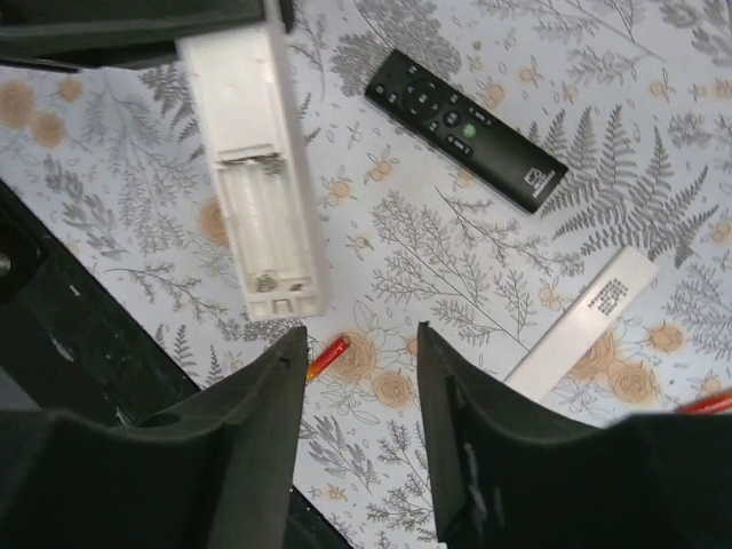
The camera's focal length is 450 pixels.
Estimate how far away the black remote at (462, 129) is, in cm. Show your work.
Physical size ~ 14.7 cm
Edges: (378, 72), (550, 190)
Apparent size = sqrt((550 - 378)**2 + (190 - 72)**2) = 209 px
Depth = focal length * physical size / apparent size = 450 * 14.7 / 209 = 31.7 cm
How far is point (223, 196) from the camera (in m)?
0.152
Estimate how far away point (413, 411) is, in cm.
34.2
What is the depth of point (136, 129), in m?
0.364
